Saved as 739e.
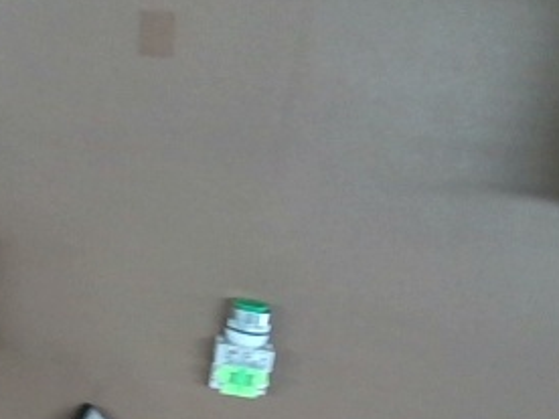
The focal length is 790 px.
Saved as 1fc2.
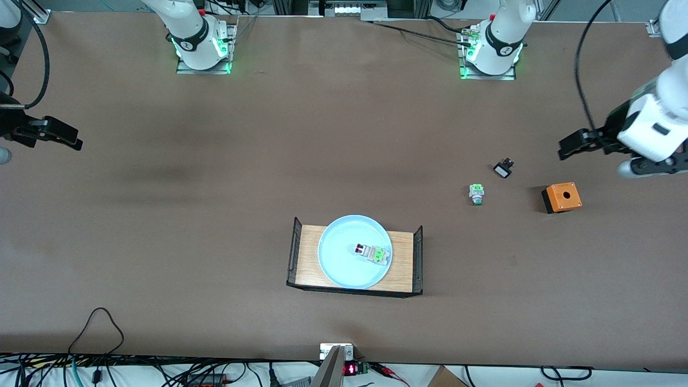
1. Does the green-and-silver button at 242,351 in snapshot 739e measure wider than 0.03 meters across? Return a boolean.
true
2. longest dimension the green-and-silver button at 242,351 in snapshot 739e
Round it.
About 0.07 meters, I think.
